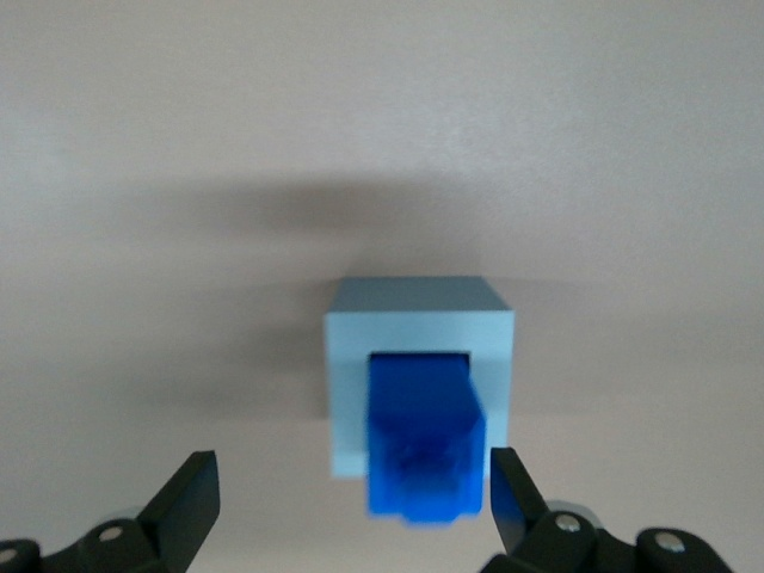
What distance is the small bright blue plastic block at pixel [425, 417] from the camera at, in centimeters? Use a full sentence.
The small bright blue plastic block at pixel [425, 417] sits 17.2 cm from the camera.

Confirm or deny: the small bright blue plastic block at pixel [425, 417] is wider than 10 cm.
no

